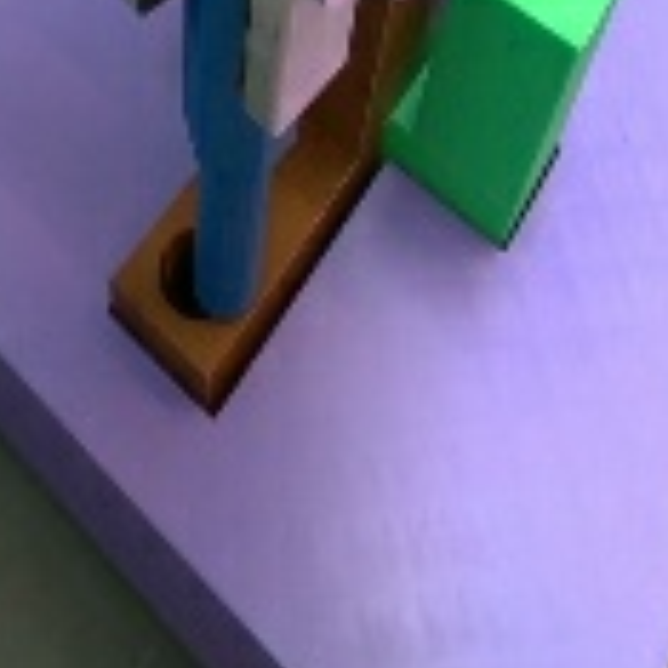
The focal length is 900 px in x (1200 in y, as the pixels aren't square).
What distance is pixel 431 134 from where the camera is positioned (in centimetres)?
23.0

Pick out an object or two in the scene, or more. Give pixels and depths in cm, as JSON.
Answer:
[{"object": "large lavender slab", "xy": [488, 545], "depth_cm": 20.8}, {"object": "green block", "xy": [510, 59], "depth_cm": 20.4}, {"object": "brown board", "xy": [276, 276], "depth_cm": 21.4}]

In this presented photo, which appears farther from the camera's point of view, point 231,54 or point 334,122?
point 334,122

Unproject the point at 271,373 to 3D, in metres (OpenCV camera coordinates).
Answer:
(-0.015, 0.007, 0.215)

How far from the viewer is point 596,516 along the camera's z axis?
21.5cm

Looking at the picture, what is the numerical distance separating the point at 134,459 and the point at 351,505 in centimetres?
4.9

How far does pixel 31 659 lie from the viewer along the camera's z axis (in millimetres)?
232

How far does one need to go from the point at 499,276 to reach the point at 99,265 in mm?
100

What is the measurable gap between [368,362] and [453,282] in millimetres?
29

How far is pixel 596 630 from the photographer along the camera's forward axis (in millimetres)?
205

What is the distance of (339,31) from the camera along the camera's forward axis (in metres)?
0.145

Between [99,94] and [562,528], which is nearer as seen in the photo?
[562,528]

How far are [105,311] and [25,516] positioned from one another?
6.2cm

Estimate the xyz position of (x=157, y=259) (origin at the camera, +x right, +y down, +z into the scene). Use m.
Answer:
(-0.042, -0.013, 0.210)

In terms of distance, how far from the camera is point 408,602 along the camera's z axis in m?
0.201

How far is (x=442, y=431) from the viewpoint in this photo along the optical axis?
0.217 meters

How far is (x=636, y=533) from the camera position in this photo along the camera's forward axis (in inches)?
8.46
